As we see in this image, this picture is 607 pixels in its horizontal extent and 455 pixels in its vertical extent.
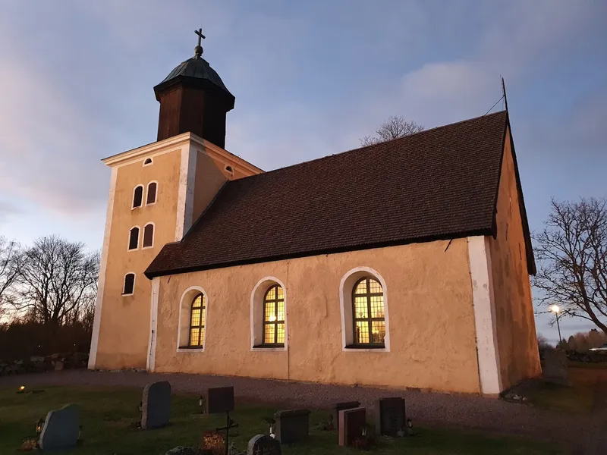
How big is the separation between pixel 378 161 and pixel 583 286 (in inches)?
690

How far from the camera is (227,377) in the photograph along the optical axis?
570 inches

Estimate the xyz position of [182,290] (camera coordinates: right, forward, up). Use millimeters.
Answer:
(-4830, 16797, -2529)

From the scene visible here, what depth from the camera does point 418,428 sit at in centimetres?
734

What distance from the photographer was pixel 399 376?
1130 centimetres

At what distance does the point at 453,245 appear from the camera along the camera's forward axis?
36.9 feet

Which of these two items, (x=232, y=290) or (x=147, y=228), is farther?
(x=147, y=228)

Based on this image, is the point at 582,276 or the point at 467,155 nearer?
the point at 467,155

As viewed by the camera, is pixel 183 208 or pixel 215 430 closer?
pixel 215 430

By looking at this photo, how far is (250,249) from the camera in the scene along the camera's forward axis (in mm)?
15172

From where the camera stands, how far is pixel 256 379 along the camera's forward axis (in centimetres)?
1375

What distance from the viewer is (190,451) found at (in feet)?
16.9

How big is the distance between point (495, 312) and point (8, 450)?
10.5 metres

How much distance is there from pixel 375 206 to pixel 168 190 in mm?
10730

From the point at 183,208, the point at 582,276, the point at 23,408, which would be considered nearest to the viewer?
the point at 23,408

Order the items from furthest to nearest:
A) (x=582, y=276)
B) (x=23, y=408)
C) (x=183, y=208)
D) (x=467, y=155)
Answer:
1. (x=582, y=276)
2. (x=183, y=208)
3. (x=467, y=155)
4. (x=23, y=408)

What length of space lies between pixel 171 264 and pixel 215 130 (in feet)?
25.9

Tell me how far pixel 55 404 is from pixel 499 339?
11.5 meters

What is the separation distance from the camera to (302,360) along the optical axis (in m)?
13.1

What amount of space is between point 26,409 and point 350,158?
44.5 ft

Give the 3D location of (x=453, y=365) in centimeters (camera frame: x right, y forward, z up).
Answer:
(377, 1059, -347)

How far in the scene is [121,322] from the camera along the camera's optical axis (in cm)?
1927

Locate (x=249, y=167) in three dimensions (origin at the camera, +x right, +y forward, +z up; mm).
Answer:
(-2997, 23250, 3332)
